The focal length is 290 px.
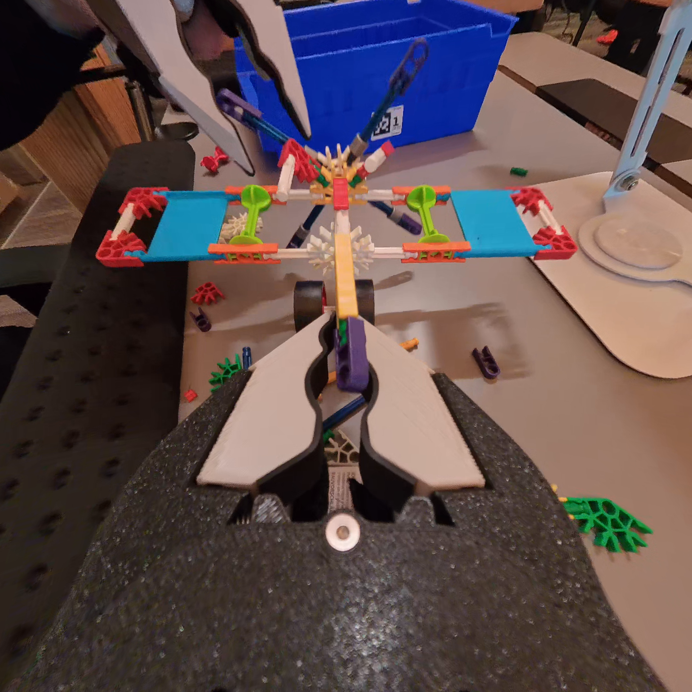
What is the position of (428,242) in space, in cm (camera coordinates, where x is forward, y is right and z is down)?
(16.4, 4.7, -5.9)

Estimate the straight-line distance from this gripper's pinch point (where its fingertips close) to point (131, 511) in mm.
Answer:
115

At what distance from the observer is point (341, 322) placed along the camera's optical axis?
0.116 metres

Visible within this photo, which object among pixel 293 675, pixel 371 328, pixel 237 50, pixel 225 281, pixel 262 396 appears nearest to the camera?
pixel 293 675

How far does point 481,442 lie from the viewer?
0.072 m

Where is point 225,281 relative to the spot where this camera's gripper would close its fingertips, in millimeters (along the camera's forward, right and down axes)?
(114, -111, -44)

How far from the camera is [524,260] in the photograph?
25.8 centimetres

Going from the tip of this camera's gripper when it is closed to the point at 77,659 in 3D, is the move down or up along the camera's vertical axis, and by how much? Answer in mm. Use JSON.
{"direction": "down", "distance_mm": 56}

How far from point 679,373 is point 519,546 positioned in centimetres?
23.0

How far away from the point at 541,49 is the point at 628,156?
511 millimetres

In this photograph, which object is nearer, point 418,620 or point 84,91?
point 418,620

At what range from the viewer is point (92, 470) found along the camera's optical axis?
0.529 feet

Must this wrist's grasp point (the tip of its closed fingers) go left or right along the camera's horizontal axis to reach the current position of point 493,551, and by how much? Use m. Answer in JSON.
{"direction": "right", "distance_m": 0.024}

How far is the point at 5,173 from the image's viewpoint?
2.045 meters

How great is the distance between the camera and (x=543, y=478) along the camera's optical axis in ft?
0.211

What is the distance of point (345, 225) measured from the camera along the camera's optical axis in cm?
15.4

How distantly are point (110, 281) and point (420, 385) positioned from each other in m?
0.272

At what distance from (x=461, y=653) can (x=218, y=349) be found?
8.77 inches

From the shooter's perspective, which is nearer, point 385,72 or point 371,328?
point 371,328

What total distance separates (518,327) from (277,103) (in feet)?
1.046

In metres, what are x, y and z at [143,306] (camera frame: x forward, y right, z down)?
(0.228, -0.159, -0.031)

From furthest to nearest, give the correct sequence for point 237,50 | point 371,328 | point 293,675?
point 237,50 > point 371,328 > point 293,675

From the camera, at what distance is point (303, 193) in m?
0.182

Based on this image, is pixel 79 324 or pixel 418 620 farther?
pixel 79 324

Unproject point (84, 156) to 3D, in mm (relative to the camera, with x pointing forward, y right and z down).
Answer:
(568, -513, -371)

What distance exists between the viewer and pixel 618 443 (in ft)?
0.562
